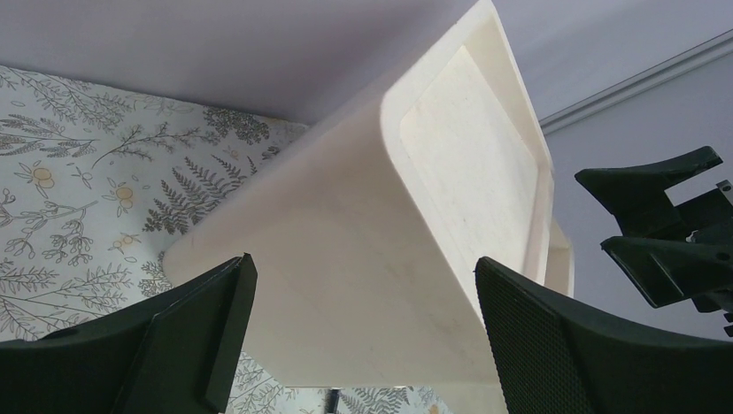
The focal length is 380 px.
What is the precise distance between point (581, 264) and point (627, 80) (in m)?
0.36

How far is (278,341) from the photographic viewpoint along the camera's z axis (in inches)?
12.65

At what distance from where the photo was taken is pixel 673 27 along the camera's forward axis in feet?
1.78

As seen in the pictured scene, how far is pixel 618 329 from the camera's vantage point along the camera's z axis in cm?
7.4

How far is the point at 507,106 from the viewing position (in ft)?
1.24

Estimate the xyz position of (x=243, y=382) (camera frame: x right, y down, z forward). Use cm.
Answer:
(-11.8, 16.7, 35.8)

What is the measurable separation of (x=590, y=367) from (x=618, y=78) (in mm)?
765

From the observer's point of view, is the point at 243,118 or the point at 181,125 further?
the point at 243,118

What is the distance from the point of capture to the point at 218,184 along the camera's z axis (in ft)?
1.34

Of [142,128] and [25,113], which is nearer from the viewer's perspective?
[25,113]

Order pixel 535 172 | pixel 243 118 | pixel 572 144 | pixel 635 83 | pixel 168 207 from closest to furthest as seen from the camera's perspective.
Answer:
1. pixel 168 207
2. pixel 535 172
3. pixel 243 118
4. pixel 635 83
5. pixel 572 144

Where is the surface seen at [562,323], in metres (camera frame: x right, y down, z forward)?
(0.042, 0.025, 0.081)

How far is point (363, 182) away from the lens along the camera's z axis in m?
0.17

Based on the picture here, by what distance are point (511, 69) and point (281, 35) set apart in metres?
0.22

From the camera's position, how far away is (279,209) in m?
0.21

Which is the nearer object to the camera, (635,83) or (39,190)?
(39,190)

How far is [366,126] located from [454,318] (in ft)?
0.37

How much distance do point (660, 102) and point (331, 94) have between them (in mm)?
598

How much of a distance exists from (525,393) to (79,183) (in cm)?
36.4

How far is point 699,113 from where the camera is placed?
0.63m

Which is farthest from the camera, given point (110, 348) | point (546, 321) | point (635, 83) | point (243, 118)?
point (635, 83)

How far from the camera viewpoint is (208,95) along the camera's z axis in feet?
1.36

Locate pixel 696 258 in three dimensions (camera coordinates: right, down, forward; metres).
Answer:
(0.260, 0.041, 0.295)
